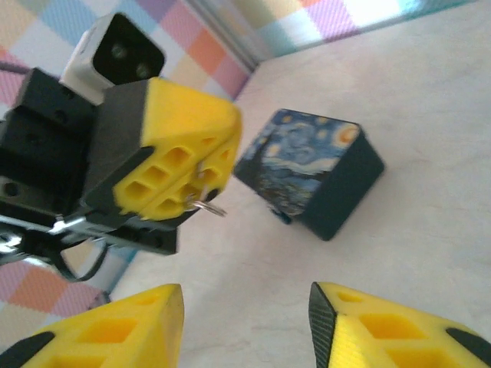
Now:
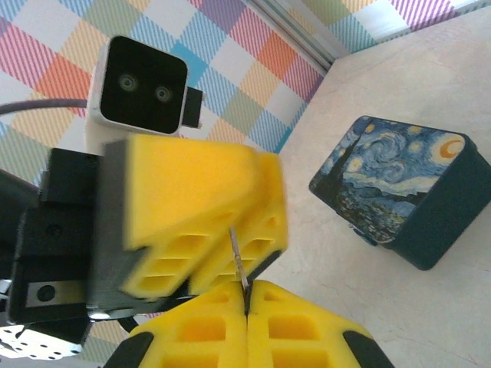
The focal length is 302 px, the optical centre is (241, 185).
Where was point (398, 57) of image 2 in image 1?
[314, 63]
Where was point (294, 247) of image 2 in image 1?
[217, 232]
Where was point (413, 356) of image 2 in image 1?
hidden
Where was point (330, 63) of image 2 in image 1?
[256, 64]
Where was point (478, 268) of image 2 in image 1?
[366, 235]
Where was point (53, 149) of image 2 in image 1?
moved
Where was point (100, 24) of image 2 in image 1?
out of view
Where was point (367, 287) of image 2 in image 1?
[280, 261]
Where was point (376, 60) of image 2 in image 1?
[296, 64]
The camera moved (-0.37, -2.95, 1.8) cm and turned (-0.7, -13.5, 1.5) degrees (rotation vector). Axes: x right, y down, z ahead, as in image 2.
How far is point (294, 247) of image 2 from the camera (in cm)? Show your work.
Same point in image 1: (217, 232)
Lens distortion: small
Without the rotation = (217, 232) rotated by (0.7, 13.5, -1.5) degrees = (290, 228)
Parallax in y = 228 - 247 = -19 px
Pixels from centre = 228 - 185 = 43 px
Depth = (focal length * move down - pixels from centre * move ahead) / parallax = (302 * (-2.95) - 43 * 1.8) / (-19) = (-890.9 - 77.4) / (-19) = -968.3 / (-19) = 51.0 cm
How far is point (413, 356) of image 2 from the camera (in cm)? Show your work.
Same point in image 1: hidden, so can't triangulate
Depth ~ 28.6 cm
